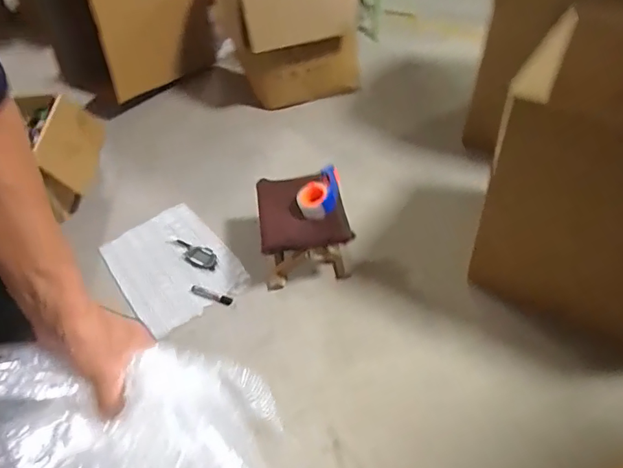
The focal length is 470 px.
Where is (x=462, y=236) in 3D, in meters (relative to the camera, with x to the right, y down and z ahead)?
(0.501, 0.010, 1.566)

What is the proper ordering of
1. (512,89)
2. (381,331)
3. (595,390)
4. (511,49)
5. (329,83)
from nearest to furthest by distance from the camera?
(512,89) → (595,390) → (381,331) → (511,49) → (329,83)

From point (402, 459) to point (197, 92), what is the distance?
5.799 ft

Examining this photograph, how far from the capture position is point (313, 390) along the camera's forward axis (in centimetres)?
131.3

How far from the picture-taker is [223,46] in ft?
8.090

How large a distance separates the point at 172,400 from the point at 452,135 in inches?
71.99

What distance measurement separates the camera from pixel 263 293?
1426 millimetres

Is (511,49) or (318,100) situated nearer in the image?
(511,49)

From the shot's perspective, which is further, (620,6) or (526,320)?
(620,6)

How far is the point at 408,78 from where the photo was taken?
208.4 cm

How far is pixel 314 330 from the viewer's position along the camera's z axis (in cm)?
137.7

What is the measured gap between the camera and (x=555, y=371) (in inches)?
45.81

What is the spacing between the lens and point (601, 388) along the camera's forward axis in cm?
111.2

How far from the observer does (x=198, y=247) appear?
1534 millimetres

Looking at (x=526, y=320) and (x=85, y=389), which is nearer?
(x=85, y=389)

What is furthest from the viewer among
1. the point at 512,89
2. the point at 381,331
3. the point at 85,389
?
the point at 381,331

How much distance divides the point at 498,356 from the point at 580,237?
0.423m

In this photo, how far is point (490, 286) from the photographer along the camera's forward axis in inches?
47.71

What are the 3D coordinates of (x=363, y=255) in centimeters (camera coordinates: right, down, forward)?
(17.1, 6.9, 155.1)

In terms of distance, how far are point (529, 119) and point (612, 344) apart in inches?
23.14

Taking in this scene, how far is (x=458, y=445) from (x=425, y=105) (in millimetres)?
1419

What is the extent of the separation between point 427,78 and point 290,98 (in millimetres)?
608

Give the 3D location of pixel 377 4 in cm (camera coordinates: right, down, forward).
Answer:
(37.0, -129.1, 265.7)
